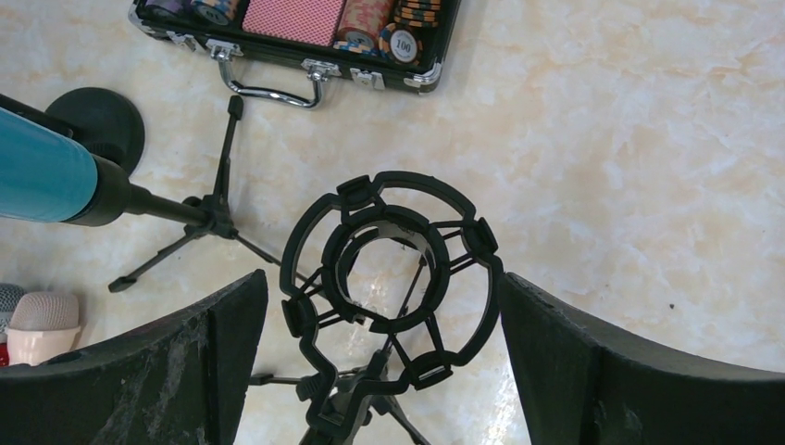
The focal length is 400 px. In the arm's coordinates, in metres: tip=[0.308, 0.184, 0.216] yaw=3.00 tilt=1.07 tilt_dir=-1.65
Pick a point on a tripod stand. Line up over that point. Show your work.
Tripod stand: pixel (205, 215)
Spot straight below the gripper: (413, 294)
Offset right in the image: about -0.164 m
Offset up in the image: about 0.061 m
Image right, in the arm's axes = (cos(yaw), sin(yaw)) = (cos(3.00), sin(3.00)) = (-0.990, 0.141)
Image up, in the arm's axes = (-sin(yaw), cos(yaw)) = (-0.141, -0.990)
Move = offset right * image right + offset up * image up = -0.164 * (-0.990, 0.141) + 0.061 * (-0.141, -0.990) = (0.154, -0.084) m
New position = tip + move = (0.308, 0.184) + (0.154, -0.084) = (0.462, 0.100) m
Distance to move = sqrt(0.154^2 + (-0.084)^2) = 0.175 m
Already lined up (within 0.02 m)? 0.175 >= 0.02, so no
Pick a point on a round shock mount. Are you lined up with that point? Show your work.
Round shock mount: pixel (374, 220)
Spot straight below the gripper: (413, 294)
Offset right in the image: about -0.007 m
Offset up in the image: about 0.028 m
Image right, in the arm's axes = (cos(yaw), sin(yaw)) = (cos(3.00), sin(3.00)) = (-0.990, 0.141)
Image up, in the arm's axes = (-sin(yaw), cos(yaw)) = (-0.141, -0.990)
Move = offset right * image right + offset up * image up = -0.007 * (-0.990, 0.141) + 0.028 * (-0.141, -0.990) = (0.003, -0.029) m
New position = tip + move = (0.308, 0.184) + (0.003, -0.029) = (0.311, 0.155) m
Distance to move = sqrt(0.003^2 + (-0.029)^2) = 0.029 m
Lined up (within 0.02 m)? 0.029 >= 0.02, so no
